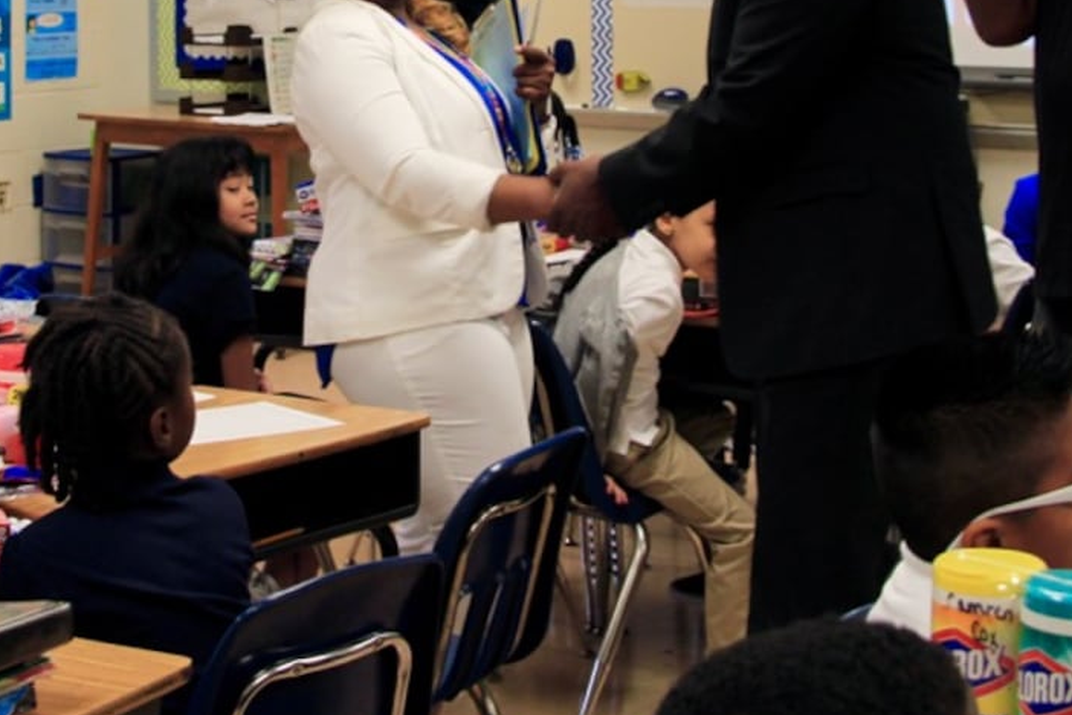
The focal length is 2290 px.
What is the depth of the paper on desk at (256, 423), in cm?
357.0
